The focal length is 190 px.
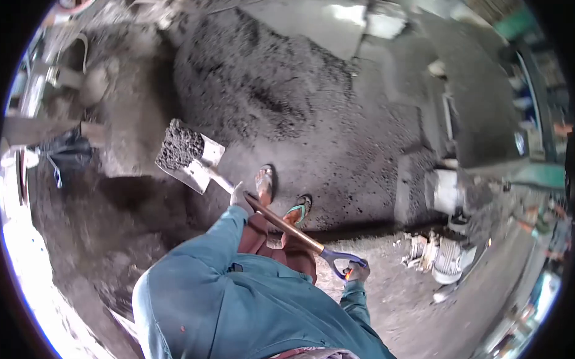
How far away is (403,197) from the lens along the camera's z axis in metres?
1.108

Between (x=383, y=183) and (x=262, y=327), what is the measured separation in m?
1.254

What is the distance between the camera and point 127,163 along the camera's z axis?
69.6 cm

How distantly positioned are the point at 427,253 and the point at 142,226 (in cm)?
187.0

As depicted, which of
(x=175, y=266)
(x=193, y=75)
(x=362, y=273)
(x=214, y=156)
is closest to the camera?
(x=175, y=266)

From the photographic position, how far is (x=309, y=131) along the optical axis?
1200 mm

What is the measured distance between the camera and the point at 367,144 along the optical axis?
118.4 cm

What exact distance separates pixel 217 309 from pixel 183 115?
116.3 centimetres

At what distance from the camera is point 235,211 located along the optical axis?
22.74 inches

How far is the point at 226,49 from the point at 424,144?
1.424 metres

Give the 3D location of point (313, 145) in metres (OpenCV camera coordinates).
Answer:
(0.168, -0.216, 1.196)

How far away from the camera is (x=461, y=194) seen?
2.388 ft

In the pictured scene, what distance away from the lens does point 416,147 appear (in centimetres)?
109.1

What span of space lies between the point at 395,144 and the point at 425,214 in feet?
1.828

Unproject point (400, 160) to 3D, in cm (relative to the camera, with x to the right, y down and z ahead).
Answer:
(77.6, -12.9, 113.3)

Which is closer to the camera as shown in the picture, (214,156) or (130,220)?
(214,156)

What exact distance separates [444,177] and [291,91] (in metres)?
1.140

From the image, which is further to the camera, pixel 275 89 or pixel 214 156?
pixel 275 89

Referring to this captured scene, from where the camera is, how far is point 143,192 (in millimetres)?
1098

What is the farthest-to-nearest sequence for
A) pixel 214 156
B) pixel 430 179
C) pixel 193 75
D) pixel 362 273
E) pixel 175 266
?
pixel 430 179, pixel 193 75, pixel 214 156, pixel 362 273, pixel 175 266

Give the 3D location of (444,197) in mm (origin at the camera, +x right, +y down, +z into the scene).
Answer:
(1041, 126, 940)

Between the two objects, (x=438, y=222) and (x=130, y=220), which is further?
(x=438, y=222)

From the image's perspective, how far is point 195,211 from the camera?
121.8cm
